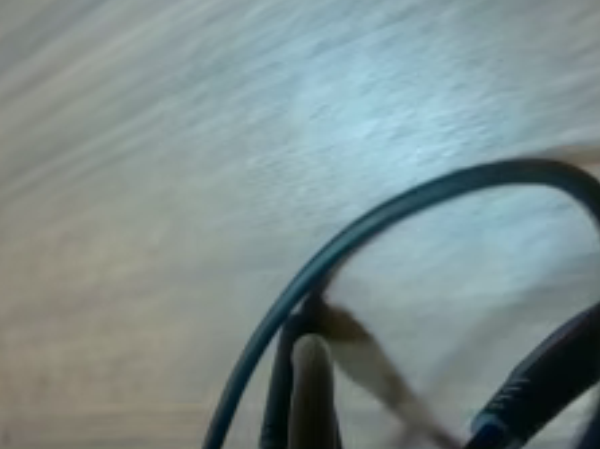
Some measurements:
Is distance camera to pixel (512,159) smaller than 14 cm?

no

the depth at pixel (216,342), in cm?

29 cm

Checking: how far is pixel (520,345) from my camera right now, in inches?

8 in

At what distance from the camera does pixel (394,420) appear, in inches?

9 in

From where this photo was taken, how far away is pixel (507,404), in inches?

8 in

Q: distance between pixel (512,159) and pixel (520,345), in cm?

4 cm

